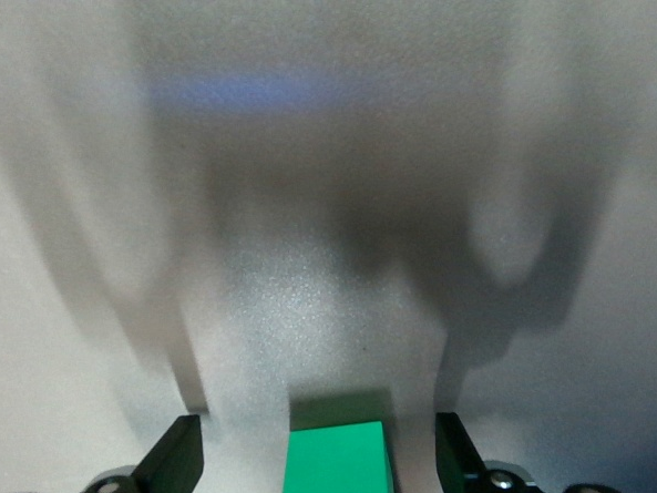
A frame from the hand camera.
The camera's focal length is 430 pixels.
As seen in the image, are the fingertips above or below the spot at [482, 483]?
Above.

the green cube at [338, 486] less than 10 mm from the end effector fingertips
No.

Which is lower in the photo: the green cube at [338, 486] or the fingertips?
The green cube at [338, 486].

